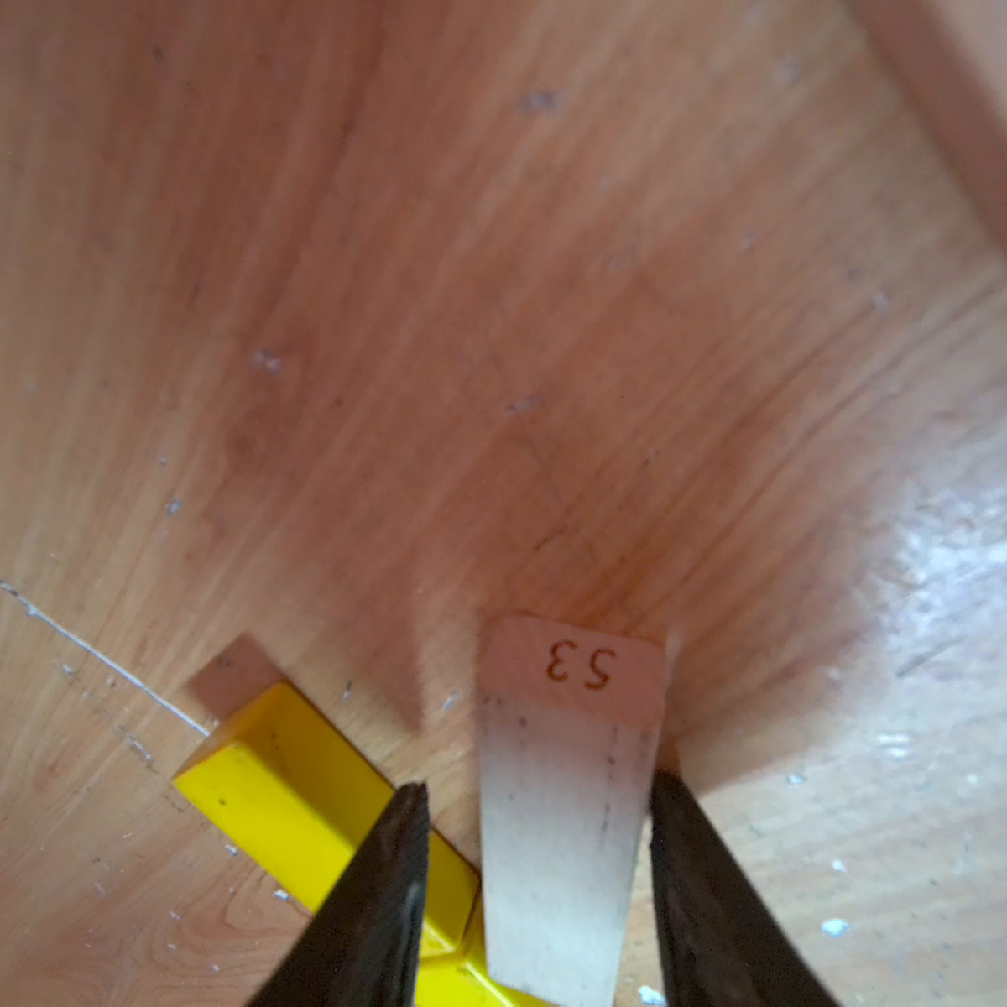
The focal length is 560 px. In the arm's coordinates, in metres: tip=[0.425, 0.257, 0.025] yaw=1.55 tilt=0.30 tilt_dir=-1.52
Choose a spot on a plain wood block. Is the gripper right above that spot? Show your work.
Plain wood block: at (574, 686)
Spot straight below the gripper: (548, 813)
Error right in the picture ≈ 0.003 m
Error up in the picture ≈ 0.029 m
Picture right, in the arm's axes = (cos(yaw), sin(yaw)) = (cos(1.55), sin(1.55)) = (0.021, 1.000)
Picture up, in the arm's axes = (-sin(yaw), cos(yaw)) = (-1.000, 0.021)
Move = error right × picture right + error up × picture up = 0.003 × (0.021, 1.000) + 0.029 × (-1.000, 0.021) = (-0.029, 0.004) m
Target = tip + move = (0.425, 0.257) + (-0.029, 0.004) = (0.396, 0.261) m
Length of the move = √((-0.029)² + 0.004²) = 0.029 m
Lined up (within 0.02 m)? 0.029 ≥ 0.02, so no
